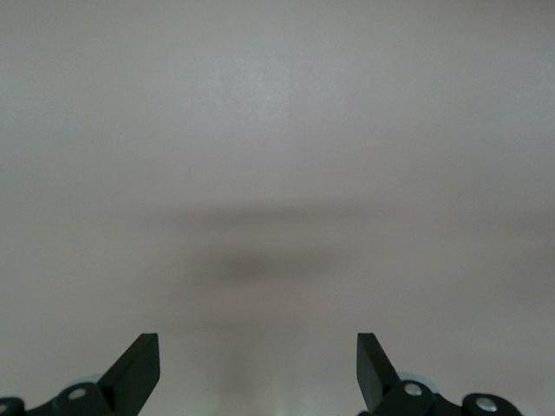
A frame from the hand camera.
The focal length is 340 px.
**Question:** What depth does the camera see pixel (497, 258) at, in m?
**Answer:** 0.606m

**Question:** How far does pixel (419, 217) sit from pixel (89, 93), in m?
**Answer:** 0.575m

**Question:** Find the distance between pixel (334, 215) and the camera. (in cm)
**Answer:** 57.6cm

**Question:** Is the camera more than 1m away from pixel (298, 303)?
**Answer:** No

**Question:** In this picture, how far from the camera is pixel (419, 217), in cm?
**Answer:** 58.3cm

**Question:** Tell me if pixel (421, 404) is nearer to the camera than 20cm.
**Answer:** Yes

